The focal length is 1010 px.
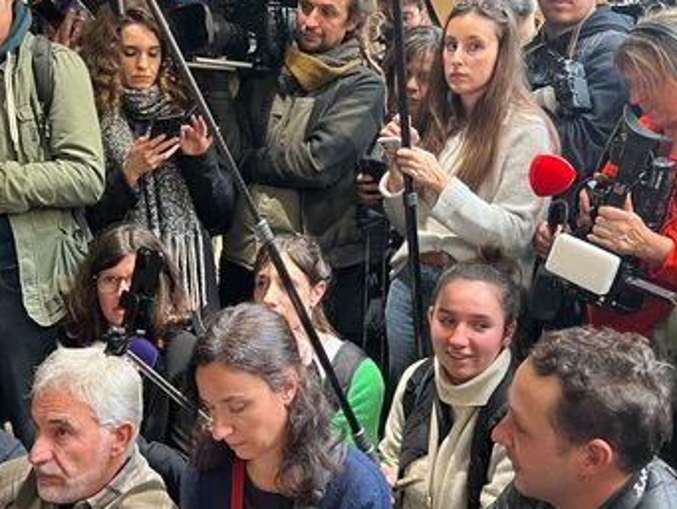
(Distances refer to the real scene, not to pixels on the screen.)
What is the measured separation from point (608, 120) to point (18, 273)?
130 centimetres

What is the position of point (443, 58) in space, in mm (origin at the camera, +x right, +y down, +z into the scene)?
(224, -417, 2149)

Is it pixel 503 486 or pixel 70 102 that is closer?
pixel 503 486

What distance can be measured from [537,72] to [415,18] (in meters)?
0.82

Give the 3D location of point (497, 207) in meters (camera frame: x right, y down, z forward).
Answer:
(0.31, -0.09, 2.02)

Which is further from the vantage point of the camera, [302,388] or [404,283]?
[404,283]

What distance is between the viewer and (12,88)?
202 cm

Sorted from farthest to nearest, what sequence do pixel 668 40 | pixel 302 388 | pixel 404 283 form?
1. pixel 404 283
2. pixel 668 40
3. pixel 302 388

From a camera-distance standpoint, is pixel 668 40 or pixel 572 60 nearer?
pixel 668 40

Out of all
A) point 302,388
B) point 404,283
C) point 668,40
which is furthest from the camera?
point 404,283

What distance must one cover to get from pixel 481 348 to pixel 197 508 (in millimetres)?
571

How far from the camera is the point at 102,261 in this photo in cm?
202

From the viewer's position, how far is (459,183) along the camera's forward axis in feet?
6.50

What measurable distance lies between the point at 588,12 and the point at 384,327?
0.87 m

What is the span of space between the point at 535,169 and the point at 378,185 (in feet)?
1.98

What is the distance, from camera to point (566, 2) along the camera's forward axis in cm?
233

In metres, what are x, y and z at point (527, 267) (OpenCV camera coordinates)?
(0.38, 0.03, 2.07)

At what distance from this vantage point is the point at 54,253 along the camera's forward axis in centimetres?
205

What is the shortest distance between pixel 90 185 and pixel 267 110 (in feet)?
1.84

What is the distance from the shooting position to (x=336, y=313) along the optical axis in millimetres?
2408

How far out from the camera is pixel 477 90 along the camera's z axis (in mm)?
2132

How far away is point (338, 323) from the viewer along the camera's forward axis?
2.40 m

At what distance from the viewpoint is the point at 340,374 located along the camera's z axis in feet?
6.44
